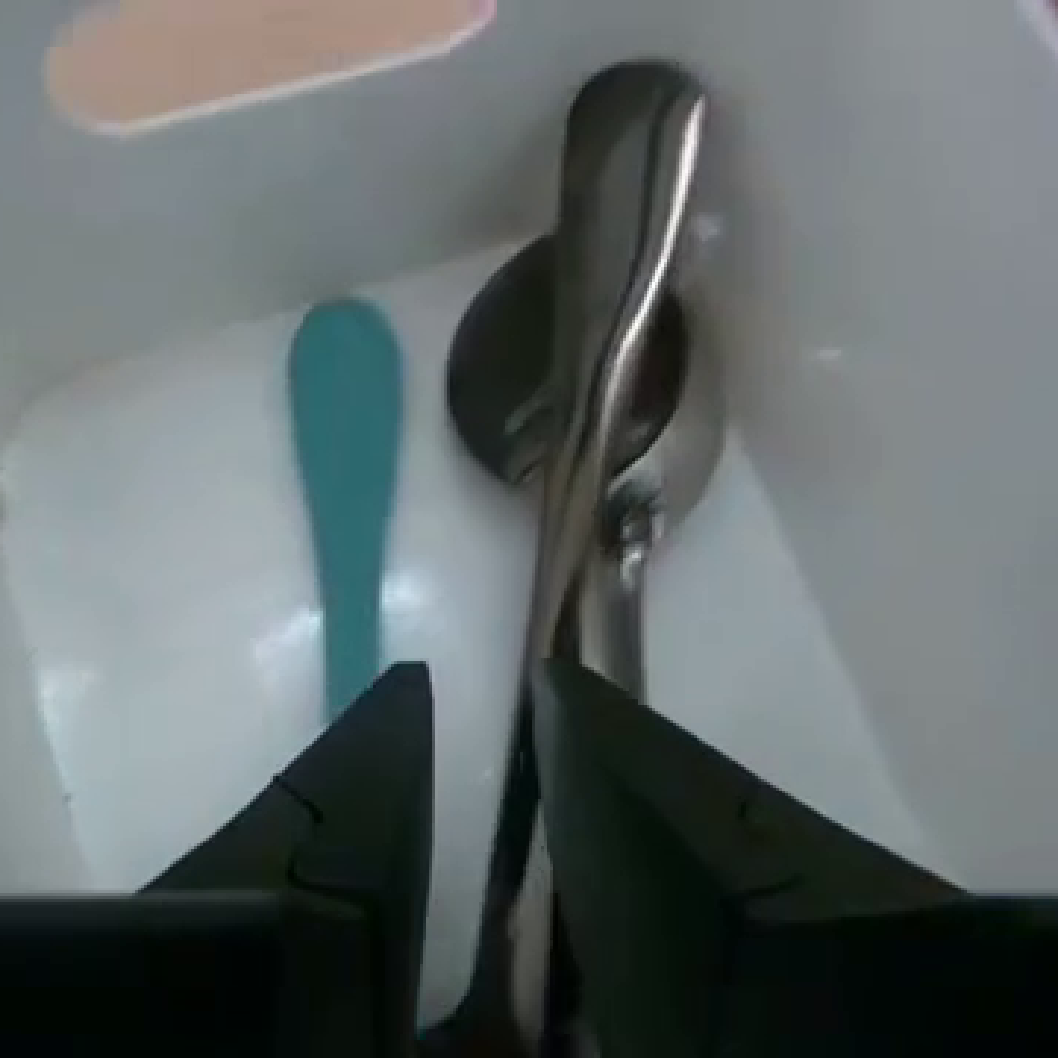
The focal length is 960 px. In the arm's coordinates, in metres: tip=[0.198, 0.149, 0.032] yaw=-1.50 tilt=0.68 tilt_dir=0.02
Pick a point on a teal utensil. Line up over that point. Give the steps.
Teal utensil: at (348, 357)
Going straight down, the gripper lands at: (464, 748)
Offset right in the picture ~ -0.019 m
Offset up in the picture ~ 0.066 m
Picture right, in the arm's axes = (cos(yaw), sin(yaw)) = (cos(-1.50), sin(-1.50)) = (0.071, -0.997)
Picture up, in the arm's axes = (-sin(yaw), cos(yaw)) = (0.997, 0.071)
Move = offset right * picture right + offset up * picture up = -0.019 * (0.071, -0.997) + 0.066 * (0.997, 0.071) = (0.064, 0.024) m
Goal = tip + move = (0.198, 0.149) + (0.064, 0.024) = (0.262, 0.173) m
Length of the move = sqrt(0.064**2 + 0.024**2) = 0.068 m
Lined up already (within 0.02 m)? 0.068 >= 0.02, so no
